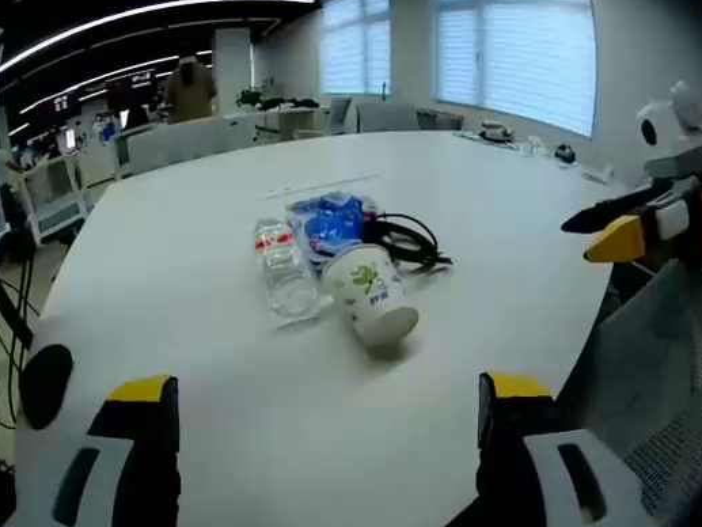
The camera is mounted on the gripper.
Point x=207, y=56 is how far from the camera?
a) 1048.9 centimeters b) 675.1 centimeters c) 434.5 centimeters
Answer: c
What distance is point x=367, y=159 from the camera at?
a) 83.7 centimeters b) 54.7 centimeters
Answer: a
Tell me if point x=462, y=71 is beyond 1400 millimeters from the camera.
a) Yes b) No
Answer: a
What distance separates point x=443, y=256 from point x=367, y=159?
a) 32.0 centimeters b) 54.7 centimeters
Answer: b
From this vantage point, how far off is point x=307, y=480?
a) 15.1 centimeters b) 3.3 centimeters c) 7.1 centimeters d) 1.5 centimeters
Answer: a
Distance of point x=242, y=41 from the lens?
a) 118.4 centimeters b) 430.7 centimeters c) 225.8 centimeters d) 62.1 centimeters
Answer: b
